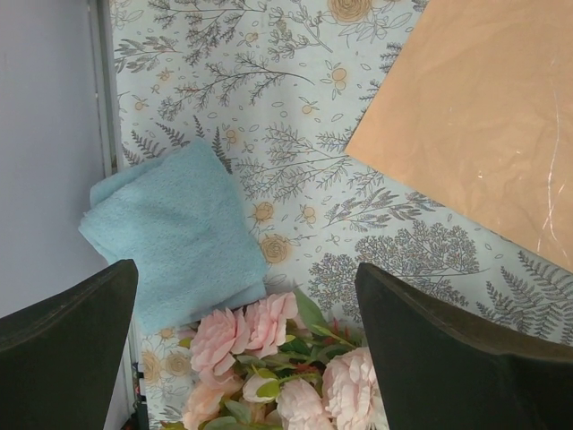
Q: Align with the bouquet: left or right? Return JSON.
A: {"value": "right"}
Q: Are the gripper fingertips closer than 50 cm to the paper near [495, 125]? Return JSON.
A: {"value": true}
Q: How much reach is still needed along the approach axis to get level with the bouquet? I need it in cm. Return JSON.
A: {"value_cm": 4.2}
